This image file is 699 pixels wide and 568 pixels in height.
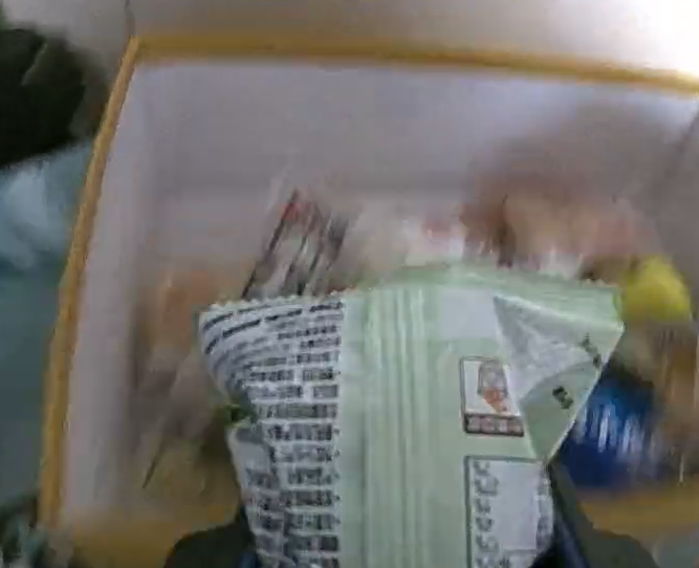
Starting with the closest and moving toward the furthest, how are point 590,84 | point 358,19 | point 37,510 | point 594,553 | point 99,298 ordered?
point 594,553, point 99,298, point 37,510, point 590,84, point 358,19

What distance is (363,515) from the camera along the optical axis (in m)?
0.087

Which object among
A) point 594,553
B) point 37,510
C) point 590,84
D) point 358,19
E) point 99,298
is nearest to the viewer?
point 594,553

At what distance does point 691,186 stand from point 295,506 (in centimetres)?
35.5

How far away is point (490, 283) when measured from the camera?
106 mm

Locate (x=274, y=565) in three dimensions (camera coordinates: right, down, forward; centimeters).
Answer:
(-1.2, 4.2, 9.1)

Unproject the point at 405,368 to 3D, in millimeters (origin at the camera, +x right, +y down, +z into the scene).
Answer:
(8, 13, 97)

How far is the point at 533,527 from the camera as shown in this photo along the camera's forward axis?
0.088 metres

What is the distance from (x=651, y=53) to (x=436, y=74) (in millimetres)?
157

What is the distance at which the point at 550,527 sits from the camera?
9.1cm

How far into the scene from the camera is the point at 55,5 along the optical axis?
337 mm

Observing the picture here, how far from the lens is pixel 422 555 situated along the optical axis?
0.084m

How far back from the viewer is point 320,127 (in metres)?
0.336

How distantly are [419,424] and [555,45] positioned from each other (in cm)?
33.4

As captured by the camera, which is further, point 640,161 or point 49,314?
point 640,161

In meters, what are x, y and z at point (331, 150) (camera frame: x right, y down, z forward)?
(-0.010, -0.074, 0.351)

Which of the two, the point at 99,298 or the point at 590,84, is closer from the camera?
the point at 99,298

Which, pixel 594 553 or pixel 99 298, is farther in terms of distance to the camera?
pixel 99 298

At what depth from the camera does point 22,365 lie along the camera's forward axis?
12.09 inches

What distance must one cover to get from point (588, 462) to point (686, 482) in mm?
46

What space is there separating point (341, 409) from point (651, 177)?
357mm

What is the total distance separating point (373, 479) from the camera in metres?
0.089

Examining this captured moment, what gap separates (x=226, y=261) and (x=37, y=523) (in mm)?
172
